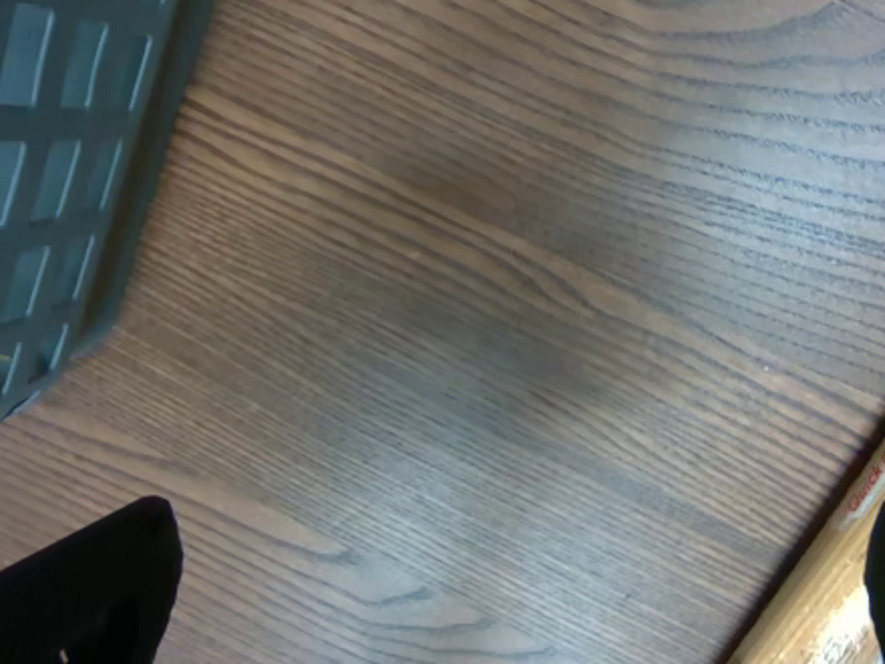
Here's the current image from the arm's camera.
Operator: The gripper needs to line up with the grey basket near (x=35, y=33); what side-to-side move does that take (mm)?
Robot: Left by 123 millimeters
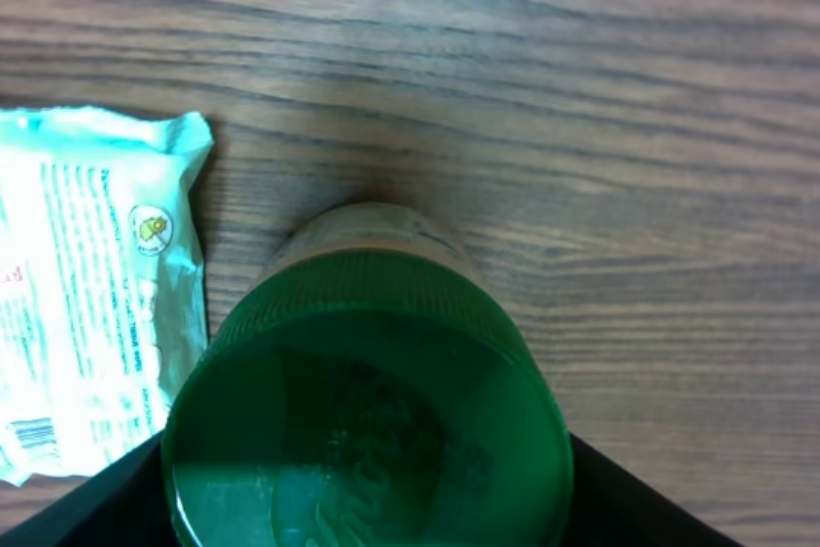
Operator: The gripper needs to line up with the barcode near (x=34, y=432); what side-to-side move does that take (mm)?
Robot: Left by 103 millimeters
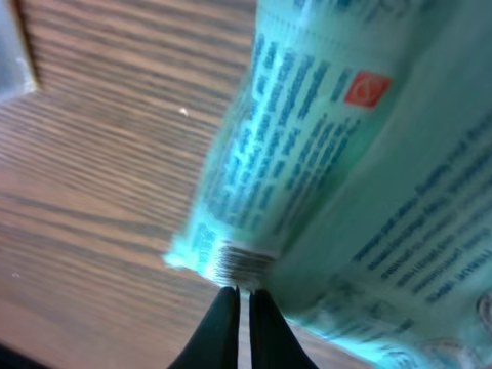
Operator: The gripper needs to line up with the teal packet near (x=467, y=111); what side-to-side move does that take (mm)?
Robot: Right by 44 millimeters
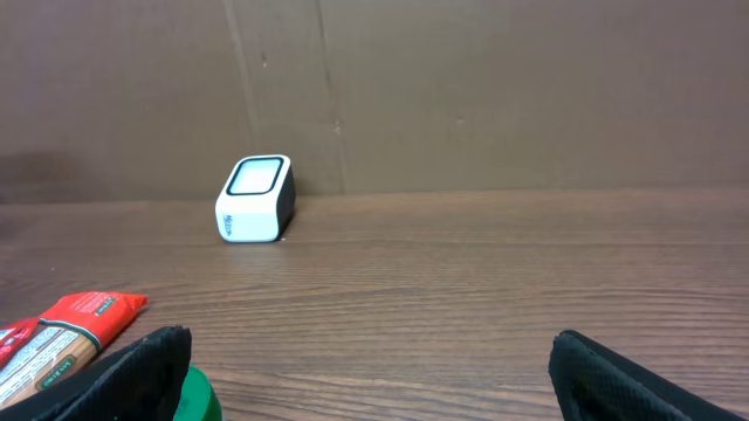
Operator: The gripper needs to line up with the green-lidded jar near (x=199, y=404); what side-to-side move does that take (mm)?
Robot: Left by 93 millimeters
